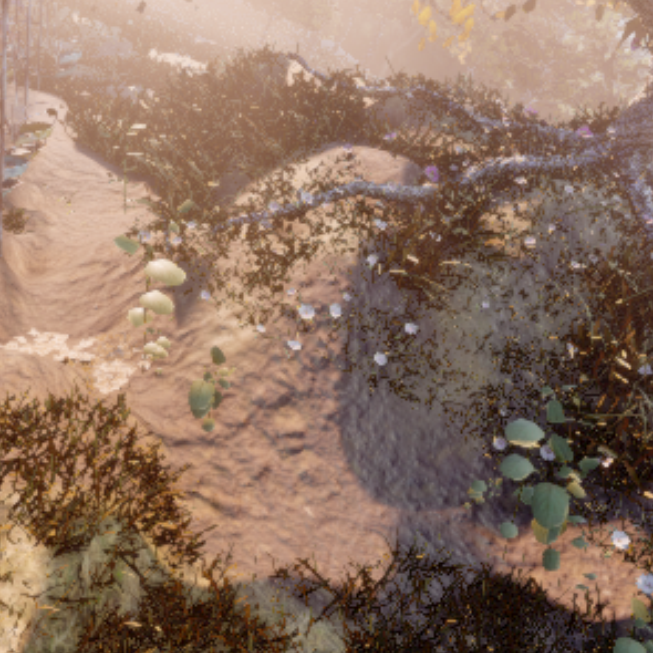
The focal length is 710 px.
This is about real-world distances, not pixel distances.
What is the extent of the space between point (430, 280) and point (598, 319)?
122 inches

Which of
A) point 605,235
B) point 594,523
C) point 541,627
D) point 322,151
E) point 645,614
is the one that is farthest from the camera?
point 322,151

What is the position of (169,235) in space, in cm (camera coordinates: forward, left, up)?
(1335, 297, 179)

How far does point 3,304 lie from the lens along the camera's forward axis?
1169 cm

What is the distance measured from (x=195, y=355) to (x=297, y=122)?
8719 mm

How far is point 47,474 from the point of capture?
8.06m

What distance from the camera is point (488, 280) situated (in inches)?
547

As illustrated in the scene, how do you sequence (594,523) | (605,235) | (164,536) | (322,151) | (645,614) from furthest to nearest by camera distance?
1. (322,151)
2. (605,235)
3. (594,523)
4. (164,536)
5. (645,614)

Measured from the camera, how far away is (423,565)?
32.1 feet

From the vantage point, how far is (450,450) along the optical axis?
1198cm

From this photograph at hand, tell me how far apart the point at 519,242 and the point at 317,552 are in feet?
26.3

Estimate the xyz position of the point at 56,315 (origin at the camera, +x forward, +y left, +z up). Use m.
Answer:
(12.26, 4.59, 0.27)

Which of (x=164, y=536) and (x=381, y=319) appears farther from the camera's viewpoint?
(x=381, y=319)

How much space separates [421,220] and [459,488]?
583 centimetres

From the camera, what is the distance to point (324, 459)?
1099 cm

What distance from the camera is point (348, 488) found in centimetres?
1084

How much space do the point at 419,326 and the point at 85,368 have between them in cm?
572

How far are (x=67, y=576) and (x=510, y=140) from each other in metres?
15.3

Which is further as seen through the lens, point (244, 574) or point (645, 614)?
point (244, 574)

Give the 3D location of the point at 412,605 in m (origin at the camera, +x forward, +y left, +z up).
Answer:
(9.47, -1.07, -3.32)

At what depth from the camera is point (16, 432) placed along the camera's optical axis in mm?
8798

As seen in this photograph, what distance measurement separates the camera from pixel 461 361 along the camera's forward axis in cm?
1268

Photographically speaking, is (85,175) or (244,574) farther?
(85,175)
